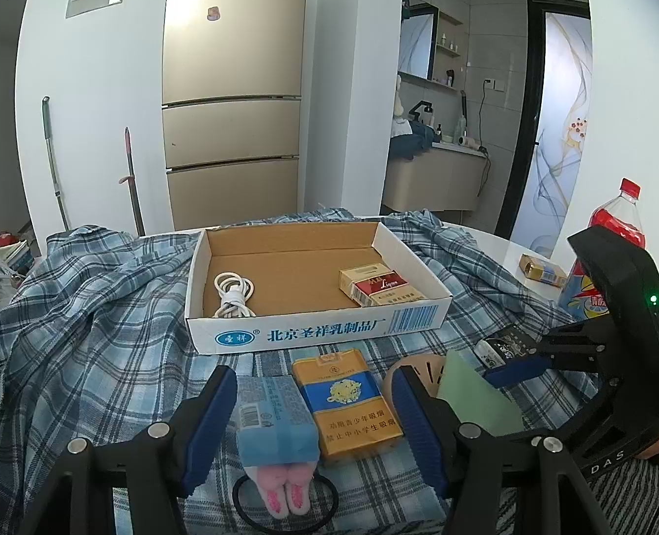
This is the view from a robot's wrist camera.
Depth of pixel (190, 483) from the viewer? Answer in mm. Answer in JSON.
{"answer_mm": 54}
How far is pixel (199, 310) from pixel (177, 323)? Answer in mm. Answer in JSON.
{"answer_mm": 25}
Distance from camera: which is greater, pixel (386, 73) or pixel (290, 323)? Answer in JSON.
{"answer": "pixel (386, 73)"}
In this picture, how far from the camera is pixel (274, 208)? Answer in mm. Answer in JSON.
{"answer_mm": 1229}
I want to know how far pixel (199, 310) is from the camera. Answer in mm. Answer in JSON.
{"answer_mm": 263}
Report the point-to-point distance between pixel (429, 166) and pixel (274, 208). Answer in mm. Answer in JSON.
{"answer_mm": 878}
